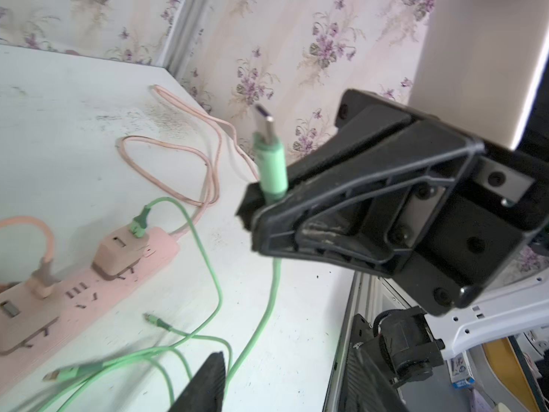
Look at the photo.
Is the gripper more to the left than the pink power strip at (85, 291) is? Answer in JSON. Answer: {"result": false}
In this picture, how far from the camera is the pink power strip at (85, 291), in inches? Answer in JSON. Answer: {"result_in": 9.5}
